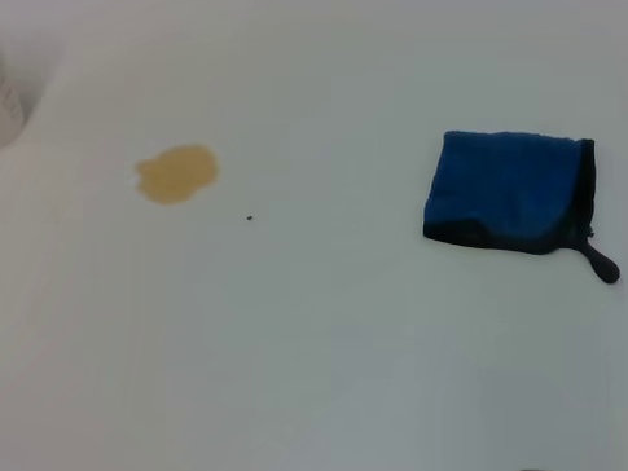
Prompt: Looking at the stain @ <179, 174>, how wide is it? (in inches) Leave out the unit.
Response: 2.5

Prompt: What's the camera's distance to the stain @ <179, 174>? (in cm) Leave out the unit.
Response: 62.1

